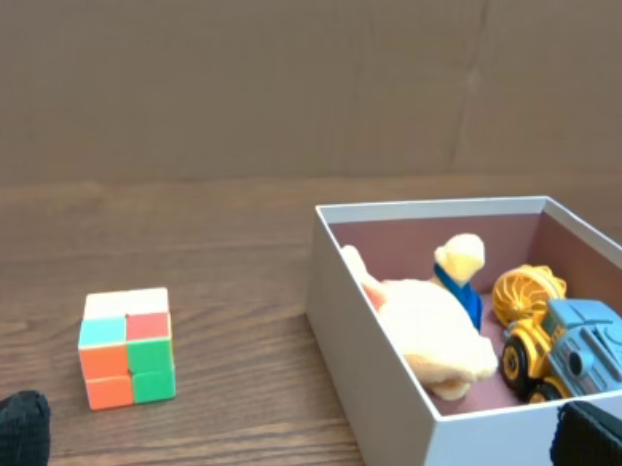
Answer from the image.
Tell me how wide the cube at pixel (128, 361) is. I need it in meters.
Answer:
0.049 meters
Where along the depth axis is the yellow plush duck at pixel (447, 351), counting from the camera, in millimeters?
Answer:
292 millimeters
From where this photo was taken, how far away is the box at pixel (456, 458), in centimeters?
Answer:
21.5 centimeters
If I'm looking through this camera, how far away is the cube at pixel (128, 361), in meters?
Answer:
0.291 meters
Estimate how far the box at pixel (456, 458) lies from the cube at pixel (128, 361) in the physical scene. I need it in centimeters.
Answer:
18.1 centimeters
